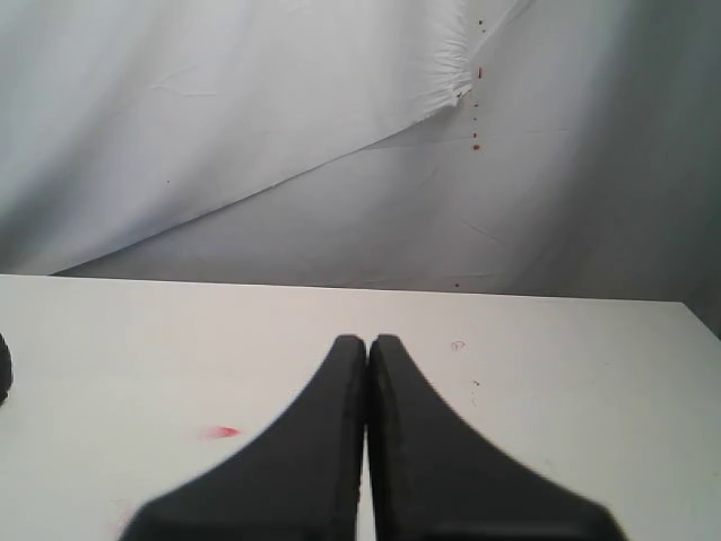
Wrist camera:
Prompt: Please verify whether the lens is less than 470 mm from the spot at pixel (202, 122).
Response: nope

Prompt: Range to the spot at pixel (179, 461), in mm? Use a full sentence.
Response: In camera coordinates, the spot at pixel (179, 461) has a depth of 433 mm.

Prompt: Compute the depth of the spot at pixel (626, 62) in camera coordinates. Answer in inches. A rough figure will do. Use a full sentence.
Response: Seen from the camera, the spot at pixel (626, 62) lies at a depth of 33 in.

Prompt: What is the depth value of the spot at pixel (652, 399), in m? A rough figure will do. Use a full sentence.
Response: From where the picture was taken, the spot at pixel (652, 399) is about 0.51 m away.

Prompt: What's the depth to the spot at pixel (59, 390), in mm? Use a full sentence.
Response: The distance between the lens and the spot at pixel (59, 390) is 517 mm.

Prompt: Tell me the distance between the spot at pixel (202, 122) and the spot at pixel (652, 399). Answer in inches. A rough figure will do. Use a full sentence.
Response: In the real scene, the spot at pixel (202, 122) and the spot at pixel (652, 399) are separated by 30 in, point to point.

